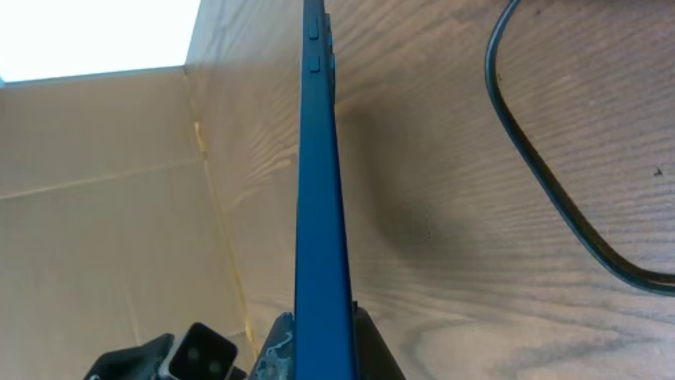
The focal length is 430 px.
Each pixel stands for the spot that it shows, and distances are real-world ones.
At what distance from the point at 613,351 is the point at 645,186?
87 mm

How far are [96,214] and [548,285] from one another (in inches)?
31.29

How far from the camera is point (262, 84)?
0.554 meters

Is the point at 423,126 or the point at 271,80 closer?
the point at 423,126

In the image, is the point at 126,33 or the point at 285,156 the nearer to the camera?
the point at 285,156

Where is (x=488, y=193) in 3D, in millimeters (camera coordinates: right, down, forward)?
(92, 2, 270)

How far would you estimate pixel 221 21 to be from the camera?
25.45 inches

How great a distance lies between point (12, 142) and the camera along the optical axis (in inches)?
29.52

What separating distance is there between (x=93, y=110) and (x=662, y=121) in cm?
90.5

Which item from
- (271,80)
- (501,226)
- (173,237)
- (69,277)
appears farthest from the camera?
(173,237)

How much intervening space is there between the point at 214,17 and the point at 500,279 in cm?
59.3

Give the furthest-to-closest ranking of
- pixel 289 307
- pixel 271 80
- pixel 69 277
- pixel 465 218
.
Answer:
pixel 69 277, pixel 289 307, pixel 271 80, pixel 465 218

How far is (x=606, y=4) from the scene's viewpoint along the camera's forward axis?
7.51 inches

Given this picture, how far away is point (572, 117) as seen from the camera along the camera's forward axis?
21.5 centimetres

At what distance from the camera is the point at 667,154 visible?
0.604 ft

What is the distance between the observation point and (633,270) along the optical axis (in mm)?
205

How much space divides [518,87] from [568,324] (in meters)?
0.132

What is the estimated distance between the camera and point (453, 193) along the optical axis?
11.67 inches

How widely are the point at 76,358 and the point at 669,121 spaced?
0.879m

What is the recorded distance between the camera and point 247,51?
57.7 centimetres

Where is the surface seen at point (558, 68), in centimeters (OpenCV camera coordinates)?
(10.7, -5.9, 21.5)

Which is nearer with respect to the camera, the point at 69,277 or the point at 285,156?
the point at 285,156

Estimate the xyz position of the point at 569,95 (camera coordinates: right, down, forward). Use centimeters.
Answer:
(11.1, -4.6, 21.4)
